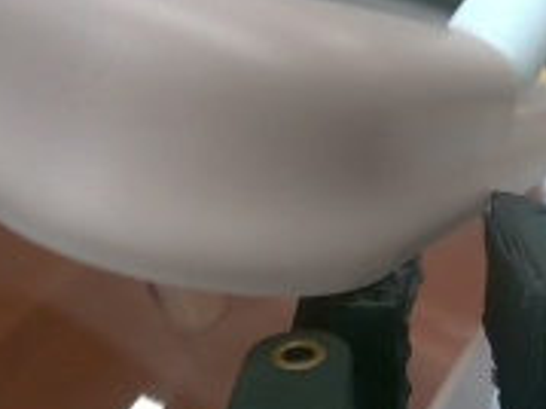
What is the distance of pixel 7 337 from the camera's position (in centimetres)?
32.4

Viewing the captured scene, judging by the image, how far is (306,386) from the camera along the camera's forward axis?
0.066 metres

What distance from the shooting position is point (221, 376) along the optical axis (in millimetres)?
295

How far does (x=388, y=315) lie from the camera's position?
0.079 metres

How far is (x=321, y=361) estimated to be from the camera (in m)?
0.070

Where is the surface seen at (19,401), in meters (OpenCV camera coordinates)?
(-0.105, 0.084, 0.302)

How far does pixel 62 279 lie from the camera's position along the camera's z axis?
1.126 ft

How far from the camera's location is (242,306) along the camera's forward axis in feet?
1.045

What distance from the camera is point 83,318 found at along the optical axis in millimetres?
327

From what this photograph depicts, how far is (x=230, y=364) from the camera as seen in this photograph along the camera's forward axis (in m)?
0.299

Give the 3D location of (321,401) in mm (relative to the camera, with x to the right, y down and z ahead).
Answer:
(5, 19, 64)
